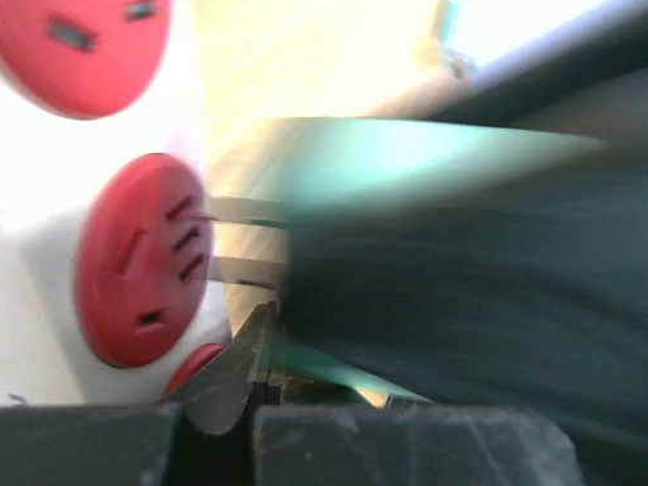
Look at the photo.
measured depth of point column 328, row 390 (centimeters) = 8.4
point column 436, row 448 to point column 328, row 390 straight line (centimeters) = 5.3
point column 436, row 448-to-point column 426, row 77 depth gap (centimeters) = 32.6
camera distance difference point column 238, row 396 vs point column 512, row 472 (centimeters) = 4.8
